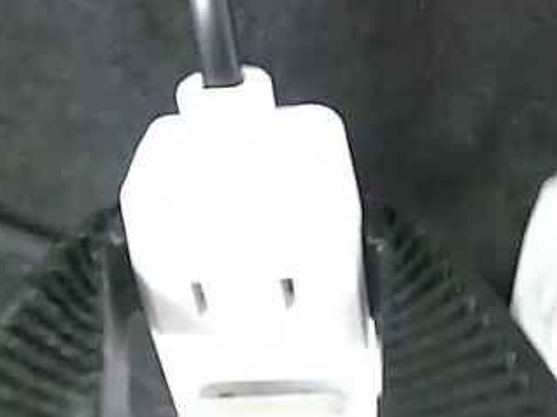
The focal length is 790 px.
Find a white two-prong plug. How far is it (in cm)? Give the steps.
Position in the image: (239, 195)
Opposite edges: (149, 323), (364, 295)
Span in pixels = sqrt((364 - 149)^2 + (323 - 295)^2) = 217 px
Physical span ≈ 3.1 cm
Depth = focal length * physical span / span in pixels = 790 * 3.1 / 217 = 11.3 cm
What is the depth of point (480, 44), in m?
0.144
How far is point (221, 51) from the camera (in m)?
0.104
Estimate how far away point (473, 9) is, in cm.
14.1
